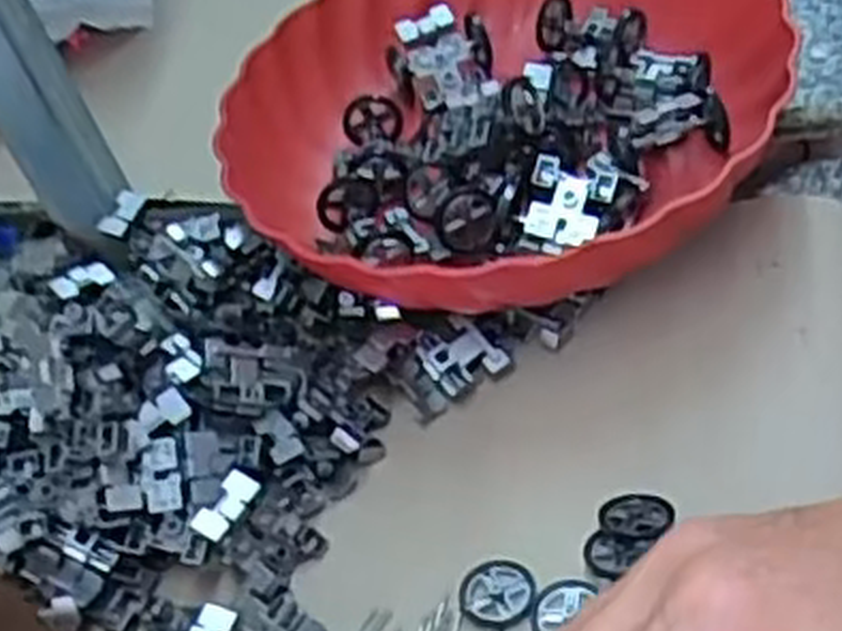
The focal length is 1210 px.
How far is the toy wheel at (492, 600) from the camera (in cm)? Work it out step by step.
Opposite edges: (457, 594), (536, 594)
Physical span ≈ 2.9 cm
Span in pixels = 536 - 457 = 79 px
Distance from the camera = focal length × physical span / span in pixels = 1210 × 2.9 / 79 = 44.4 cm
